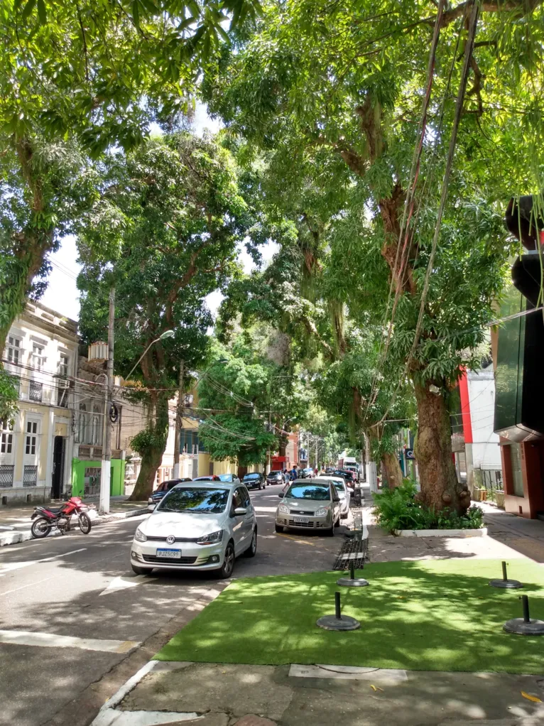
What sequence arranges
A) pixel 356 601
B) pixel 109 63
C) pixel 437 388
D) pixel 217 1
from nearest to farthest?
pixel 217 1, pixel 109 63, pixel 356 601, pixel 437 388

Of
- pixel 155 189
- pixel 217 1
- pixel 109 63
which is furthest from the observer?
pixel 155 189

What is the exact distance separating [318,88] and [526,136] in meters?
6.25

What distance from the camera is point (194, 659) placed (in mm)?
5148

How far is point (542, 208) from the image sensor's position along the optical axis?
336 cm

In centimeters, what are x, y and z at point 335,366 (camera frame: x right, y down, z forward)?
(269, 17, 2383)

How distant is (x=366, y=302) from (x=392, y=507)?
561 cm

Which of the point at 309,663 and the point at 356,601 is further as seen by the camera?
the point at 356,601

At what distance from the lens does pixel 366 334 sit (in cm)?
2466

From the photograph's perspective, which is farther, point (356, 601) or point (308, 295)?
point (308, 295)

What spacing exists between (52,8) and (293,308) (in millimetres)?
20318

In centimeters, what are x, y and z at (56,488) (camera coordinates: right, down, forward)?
(-1125, 654, 2941)

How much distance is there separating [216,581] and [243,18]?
7.75 m

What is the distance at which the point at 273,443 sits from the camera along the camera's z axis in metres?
43.7

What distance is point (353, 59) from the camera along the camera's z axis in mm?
8484

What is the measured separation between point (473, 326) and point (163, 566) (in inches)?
306

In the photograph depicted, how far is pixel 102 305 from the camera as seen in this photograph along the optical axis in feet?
90.7

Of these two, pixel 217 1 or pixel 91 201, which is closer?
pixel 217 1

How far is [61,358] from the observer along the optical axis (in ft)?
98.1

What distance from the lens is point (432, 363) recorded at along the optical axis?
1192cm

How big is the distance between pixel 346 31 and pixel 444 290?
571cm

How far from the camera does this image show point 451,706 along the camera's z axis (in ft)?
13.5

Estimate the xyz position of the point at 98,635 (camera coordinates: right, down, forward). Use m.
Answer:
(-1.86, 2.92, 6.04)
